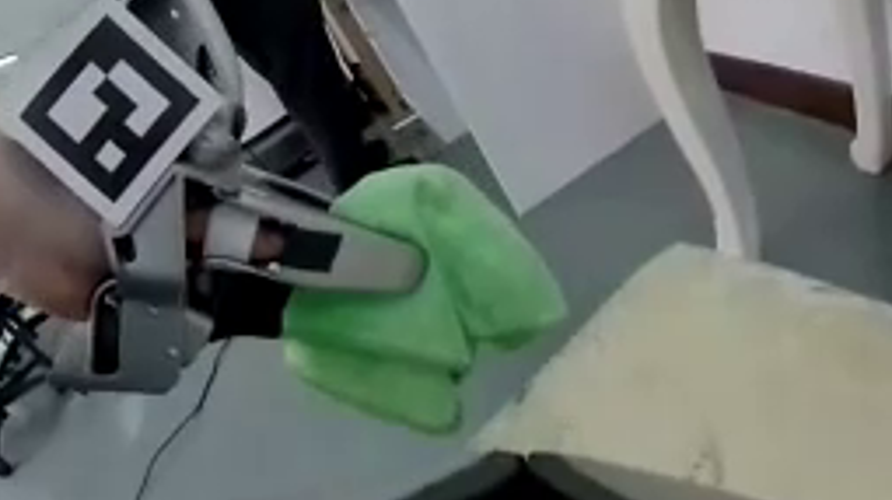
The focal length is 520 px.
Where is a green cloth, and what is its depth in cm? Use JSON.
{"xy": [386, 354], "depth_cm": 26.3}
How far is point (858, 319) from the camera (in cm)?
20.5
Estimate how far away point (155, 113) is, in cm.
17.2
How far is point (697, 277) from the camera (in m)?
0.268
